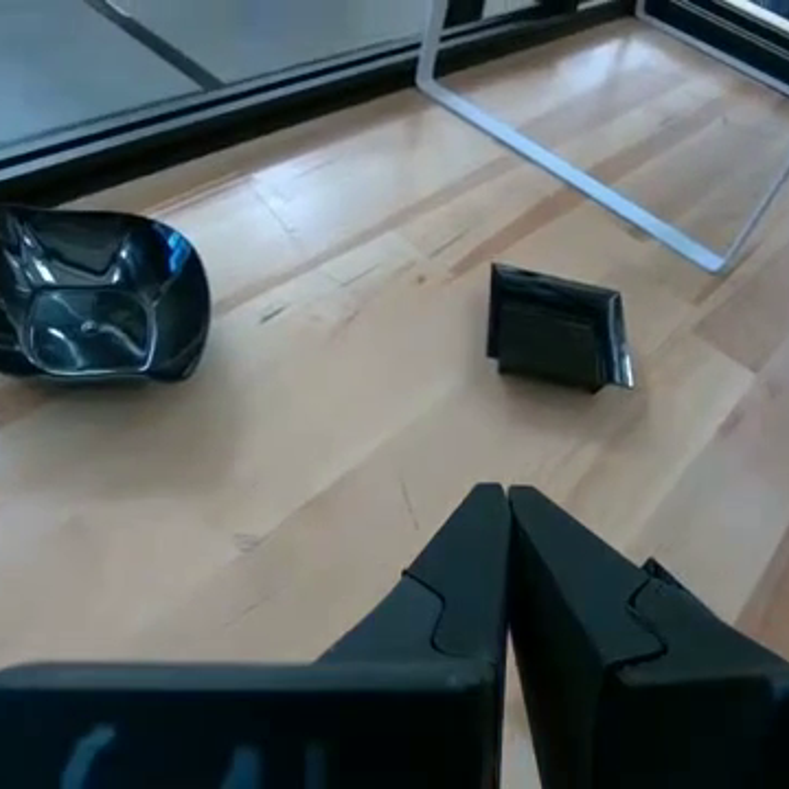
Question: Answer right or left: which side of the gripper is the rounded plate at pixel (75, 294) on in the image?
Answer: Left.

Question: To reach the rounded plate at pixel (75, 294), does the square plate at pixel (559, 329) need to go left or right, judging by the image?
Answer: Left.

